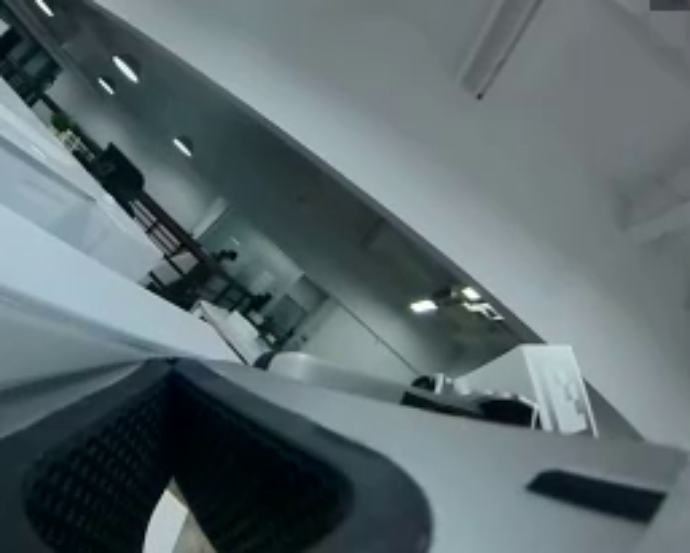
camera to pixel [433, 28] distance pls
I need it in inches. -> Roughly 119.5 in
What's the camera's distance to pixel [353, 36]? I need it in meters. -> Roughly 3.207 m
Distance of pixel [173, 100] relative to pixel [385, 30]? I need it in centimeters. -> Roughly 271.4 cm
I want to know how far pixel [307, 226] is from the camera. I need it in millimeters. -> Roughly 4849 mm
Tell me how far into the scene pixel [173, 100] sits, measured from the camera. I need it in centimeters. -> Roughly 431.9 cm
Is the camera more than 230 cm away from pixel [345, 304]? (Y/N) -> Y
